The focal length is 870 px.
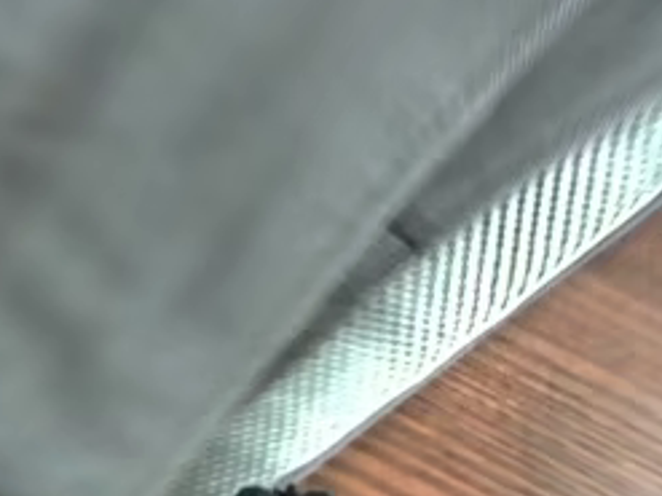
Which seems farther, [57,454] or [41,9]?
[57,454]

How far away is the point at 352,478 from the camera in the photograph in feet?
0.500

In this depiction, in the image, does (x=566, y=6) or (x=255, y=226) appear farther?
(x=255, y=226)

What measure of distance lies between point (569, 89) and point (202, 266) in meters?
0.064

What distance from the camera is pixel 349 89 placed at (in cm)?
12.7

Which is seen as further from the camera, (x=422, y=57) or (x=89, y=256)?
(x=89, y=256)

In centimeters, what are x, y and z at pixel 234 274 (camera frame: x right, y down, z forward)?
(-1.6, 0.4, 14.3)

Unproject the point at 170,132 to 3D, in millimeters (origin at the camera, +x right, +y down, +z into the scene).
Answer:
(-26, -18, 137)

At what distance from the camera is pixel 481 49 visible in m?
0.121

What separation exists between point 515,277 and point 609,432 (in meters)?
0.030

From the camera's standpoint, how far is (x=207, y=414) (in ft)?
0.506

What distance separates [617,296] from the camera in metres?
0.130

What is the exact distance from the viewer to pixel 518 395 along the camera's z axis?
0.140 m

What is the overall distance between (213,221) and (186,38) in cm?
2.9

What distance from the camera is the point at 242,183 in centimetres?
13.7

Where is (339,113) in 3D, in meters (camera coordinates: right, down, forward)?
(0.001, -0.020, 0.129)

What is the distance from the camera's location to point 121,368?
0.511ft

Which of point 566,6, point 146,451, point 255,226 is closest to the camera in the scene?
point 566,6

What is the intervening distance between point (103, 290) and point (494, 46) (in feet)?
0.255

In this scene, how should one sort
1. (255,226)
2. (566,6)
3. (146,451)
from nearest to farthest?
(566,6), (255,226), (146,451)

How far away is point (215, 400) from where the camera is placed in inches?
6.02

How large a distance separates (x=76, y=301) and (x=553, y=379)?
0.082 m
